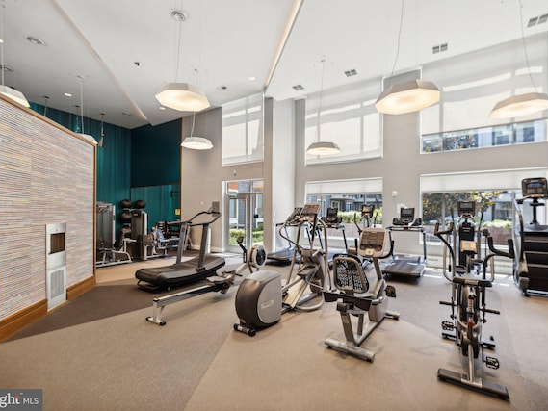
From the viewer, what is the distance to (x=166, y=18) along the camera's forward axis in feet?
17.4

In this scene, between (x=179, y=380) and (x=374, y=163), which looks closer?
(x=179, y=380)

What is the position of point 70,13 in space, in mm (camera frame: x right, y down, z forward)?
(-3922, -3714, 5219)

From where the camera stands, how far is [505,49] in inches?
244

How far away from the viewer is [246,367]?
2.43 metres

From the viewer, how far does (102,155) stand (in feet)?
37.9

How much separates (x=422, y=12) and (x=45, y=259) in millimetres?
7468

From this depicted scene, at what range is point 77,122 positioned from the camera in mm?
11057

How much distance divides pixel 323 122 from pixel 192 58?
4.50m

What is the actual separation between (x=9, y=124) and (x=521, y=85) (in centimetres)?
968

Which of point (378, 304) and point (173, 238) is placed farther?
point (173, 238)

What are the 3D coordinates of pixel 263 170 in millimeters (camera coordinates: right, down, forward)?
(-332, -1154, 8693)

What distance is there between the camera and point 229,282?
4.44 metres

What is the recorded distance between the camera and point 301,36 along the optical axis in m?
5.53

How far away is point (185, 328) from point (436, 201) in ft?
22.9

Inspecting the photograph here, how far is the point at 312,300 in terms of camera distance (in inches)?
166

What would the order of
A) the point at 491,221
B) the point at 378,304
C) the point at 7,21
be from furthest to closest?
the point at 491,221
the point at 7,21
the point at 378,304

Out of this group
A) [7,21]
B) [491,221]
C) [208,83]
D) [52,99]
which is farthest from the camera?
[52,99]

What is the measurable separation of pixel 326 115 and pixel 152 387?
340 inches

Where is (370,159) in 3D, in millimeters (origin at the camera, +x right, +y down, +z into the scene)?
(2998, -1433, 7961)

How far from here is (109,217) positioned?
30.3 feet

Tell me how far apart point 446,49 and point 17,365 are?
8947mm
